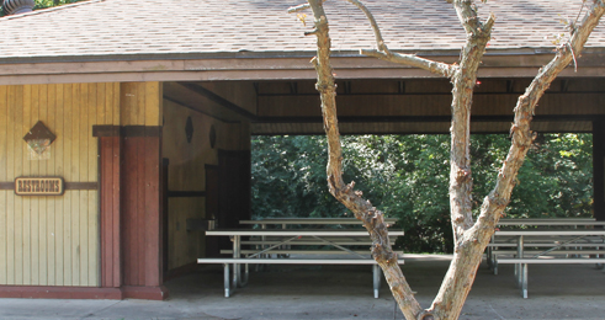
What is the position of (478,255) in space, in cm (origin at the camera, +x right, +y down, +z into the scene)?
(101, 55, 418)

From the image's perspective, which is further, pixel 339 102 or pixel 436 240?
pixel 436 240

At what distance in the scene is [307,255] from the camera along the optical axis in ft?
29.5

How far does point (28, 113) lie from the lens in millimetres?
8128

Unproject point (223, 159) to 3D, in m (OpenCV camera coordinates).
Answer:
(-1.27, -0.01, 12.02)

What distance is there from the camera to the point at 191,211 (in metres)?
10.8

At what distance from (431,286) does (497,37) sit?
329 cm

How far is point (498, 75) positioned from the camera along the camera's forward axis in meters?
6.85

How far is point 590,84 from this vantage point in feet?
39.5

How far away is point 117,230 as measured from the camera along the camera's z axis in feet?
25.8

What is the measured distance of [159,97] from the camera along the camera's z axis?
7.97 m

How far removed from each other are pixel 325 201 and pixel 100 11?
9.17m

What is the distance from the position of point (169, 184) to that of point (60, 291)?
2089 millimetres

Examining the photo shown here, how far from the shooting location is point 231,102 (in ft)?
36.5

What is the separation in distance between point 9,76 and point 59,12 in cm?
240

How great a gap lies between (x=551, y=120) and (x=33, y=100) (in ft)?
27.1

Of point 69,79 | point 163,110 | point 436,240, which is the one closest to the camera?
point 69,79

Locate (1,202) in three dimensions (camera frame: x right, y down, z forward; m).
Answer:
(-3.26, 0.46, 8.16)

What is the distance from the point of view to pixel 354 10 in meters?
8.87

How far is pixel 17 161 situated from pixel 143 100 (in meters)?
1.53

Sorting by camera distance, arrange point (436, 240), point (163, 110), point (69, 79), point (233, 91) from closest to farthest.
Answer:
point (69, 79), point (163, 110), point (233, 91), point (436, 240)

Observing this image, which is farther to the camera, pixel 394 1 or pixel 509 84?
pixel 509 84

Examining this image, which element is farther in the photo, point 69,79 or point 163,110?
point 163,110
